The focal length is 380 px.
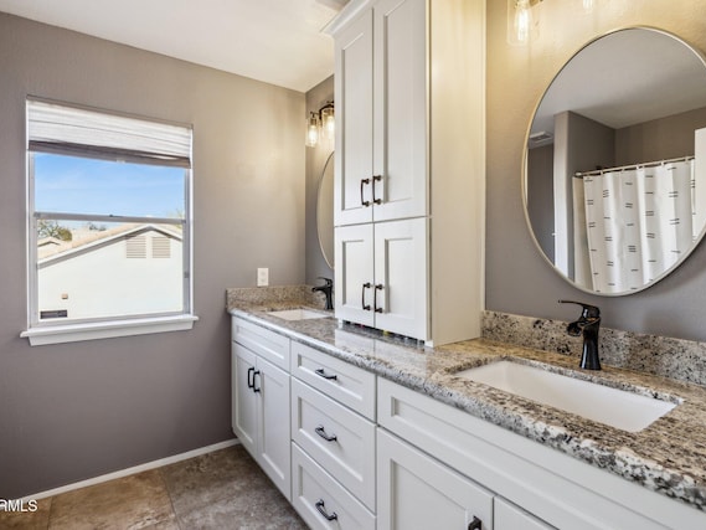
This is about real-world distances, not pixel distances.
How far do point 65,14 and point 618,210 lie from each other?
8.57ft

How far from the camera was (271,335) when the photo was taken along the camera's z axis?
1943 mm

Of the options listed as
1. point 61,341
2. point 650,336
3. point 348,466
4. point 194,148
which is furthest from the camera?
point 194,148

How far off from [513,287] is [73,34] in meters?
2.56

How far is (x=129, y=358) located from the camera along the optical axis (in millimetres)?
2206

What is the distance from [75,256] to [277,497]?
173 centimetres

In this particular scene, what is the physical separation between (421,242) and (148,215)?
1754mm

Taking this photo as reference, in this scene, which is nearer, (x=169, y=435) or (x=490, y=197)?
(x=490, y=197)

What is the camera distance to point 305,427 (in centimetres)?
165

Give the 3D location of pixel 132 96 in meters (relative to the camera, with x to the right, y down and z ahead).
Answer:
(-1.29, -0.98, 2.18)

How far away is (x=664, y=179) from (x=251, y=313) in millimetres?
1929

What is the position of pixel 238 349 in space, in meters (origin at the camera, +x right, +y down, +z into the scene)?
(-0.72, 0.53, 2.38)

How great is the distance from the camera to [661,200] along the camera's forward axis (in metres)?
1.10

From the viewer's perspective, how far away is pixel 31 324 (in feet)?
6.45

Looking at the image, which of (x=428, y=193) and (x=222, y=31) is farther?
(x=222, y=31)

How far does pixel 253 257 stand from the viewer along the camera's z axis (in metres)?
2.62

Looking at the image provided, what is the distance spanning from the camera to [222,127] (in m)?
2.47

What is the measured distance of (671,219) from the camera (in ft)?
3.55

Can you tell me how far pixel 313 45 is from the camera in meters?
2.20

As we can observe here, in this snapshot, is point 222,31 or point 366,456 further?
point 222,31

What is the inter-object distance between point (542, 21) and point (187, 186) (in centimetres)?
205

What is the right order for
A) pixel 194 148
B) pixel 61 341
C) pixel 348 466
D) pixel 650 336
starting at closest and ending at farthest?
pixel 650 336 → pixel 348 466 → pixel 61 341 → pixel 194 148

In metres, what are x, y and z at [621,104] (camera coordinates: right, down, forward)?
(0.83, -0.49, 1.19)
